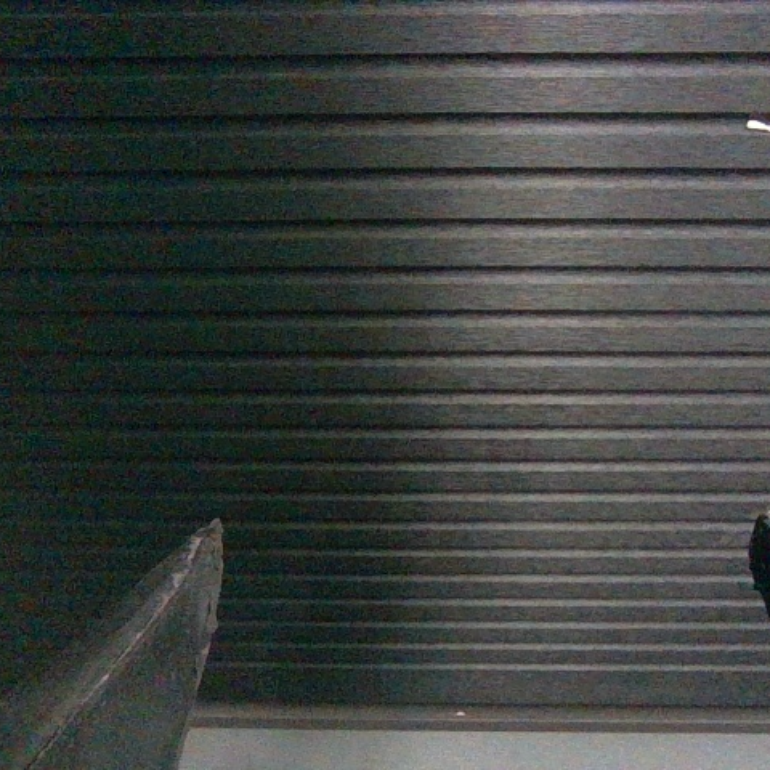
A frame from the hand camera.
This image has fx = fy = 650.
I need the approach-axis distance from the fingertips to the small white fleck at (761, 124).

approx. 219mm

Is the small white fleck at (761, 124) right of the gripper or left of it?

right

